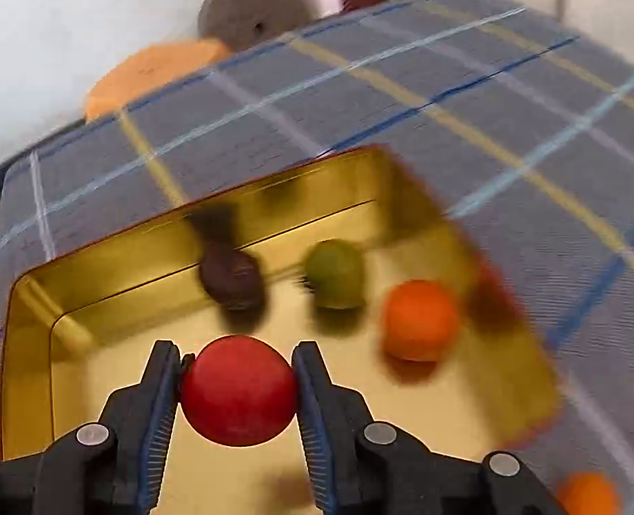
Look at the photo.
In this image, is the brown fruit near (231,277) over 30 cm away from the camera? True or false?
False
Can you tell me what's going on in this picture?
A black two-fingered gripper is holding a round red object over a gold tin with dark, green and orange round items inside, set on a grey plaid cloth.
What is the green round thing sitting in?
A shiny gold-coloured tin
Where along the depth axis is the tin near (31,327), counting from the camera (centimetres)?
20.1 cm
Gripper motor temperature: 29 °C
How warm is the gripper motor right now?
29 °C
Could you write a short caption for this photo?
A gripper holds a red ball-shaped object above a golden tin of round, fruit-like items.
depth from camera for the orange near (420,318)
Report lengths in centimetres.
18.6 cm
